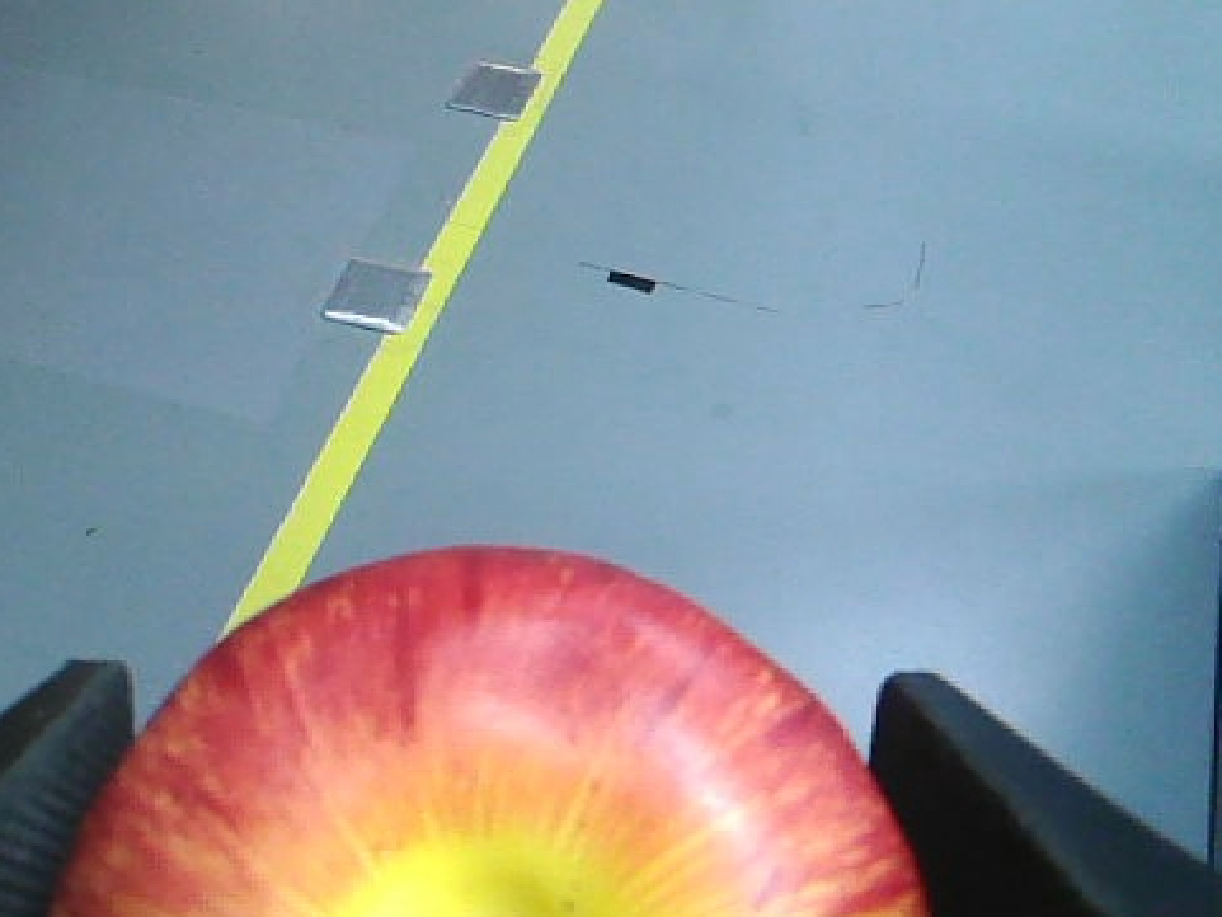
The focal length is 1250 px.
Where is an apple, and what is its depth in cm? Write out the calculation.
Location: (481, 821)
Edges: (85, 820), (893, 820)
Size in pixels = 893 - 85 = 808 px
True size ~ 6.6 cm
Distance = focal length * true size / size in pixels = 1250 * 6.6 / 808 = 10.2 cm
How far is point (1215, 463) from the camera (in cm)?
139.8
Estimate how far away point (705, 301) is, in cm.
159.3
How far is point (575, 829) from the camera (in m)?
0.10
